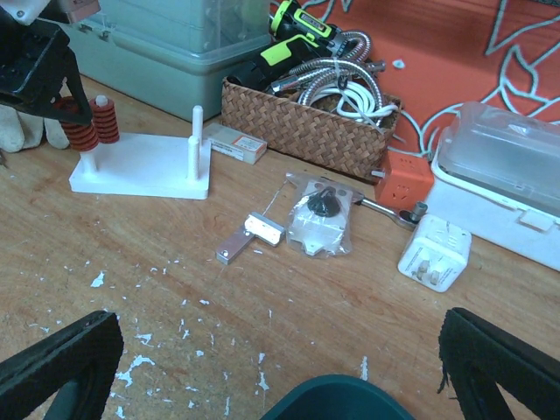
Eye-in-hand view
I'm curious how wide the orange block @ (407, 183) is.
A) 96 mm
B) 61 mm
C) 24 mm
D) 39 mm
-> B
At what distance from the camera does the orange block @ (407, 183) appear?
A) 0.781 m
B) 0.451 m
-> B
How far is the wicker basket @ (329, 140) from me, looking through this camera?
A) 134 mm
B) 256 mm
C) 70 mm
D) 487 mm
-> D
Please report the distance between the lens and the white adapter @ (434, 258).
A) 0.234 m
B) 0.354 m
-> B
